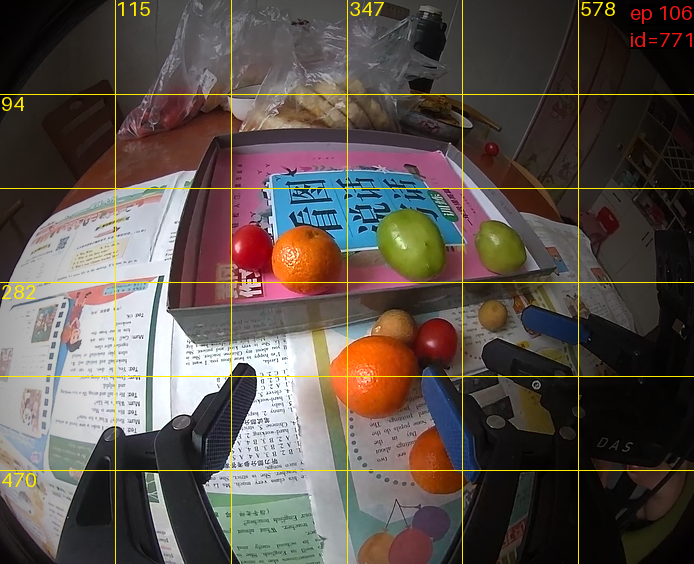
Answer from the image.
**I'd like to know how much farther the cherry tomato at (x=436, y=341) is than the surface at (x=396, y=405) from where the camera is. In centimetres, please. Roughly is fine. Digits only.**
3

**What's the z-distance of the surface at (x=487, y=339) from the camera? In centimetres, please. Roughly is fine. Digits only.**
18

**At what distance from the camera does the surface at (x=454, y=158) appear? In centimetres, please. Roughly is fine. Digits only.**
30

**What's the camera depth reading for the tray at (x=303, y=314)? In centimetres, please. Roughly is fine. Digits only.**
14

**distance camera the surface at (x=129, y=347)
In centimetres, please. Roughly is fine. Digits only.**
13

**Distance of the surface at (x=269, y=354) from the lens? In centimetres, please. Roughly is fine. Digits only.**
15

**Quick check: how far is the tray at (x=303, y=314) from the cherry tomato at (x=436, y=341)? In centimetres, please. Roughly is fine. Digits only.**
8

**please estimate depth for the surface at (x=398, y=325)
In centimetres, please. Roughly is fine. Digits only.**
15

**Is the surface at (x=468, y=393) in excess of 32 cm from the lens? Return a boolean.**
false

